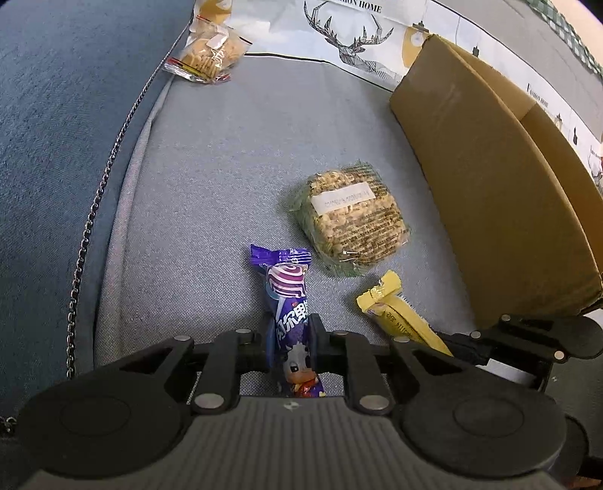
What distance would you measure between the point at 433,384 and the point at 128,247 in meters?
0.189

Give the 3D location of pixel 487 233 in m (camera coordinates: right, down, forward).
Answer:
(0.169, -0.016, 0.201)

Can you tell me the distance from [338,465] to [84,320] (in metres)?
0.145

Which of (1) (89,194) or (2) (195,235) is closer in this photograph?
(1) (89,194)

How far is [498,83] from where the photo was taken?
0.283m

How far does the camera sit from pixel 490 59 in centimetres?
42.5

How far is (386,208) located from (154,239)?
0.169m

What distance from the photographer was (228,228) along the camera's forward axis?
0.629ft

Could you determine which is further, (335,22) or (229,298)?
(335,22)

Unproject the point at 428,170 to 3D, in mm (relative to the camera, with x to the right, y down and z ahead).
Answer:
(149, -90, 275)

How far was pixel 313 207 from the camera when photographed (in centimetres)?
18.2

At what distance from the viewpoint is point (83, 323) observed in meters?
0.115

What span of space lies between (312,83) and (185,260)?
10.49 inches

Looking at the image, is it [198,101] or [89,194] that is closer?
[89,194]

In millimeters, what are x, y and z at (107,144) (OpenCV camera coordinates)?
(-122, -70, 144)

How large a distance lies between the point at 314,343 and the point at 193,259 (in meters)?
0.105

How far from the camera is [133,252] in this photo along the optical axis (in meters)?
0.168

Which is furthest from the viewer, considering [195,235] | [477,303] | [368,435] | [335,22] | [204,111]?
[335,22]

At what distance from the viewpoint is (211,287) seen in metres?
0.170

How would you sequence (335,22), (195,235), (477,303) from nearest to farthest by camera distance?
1. (195,235)
2. (477,303)
3. (335,22)

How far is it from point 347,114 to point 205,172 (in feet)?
0.597

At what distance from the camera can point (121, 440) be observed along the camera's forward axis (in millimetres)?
40

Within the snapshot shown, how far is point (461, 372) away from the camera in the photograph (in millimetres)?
64
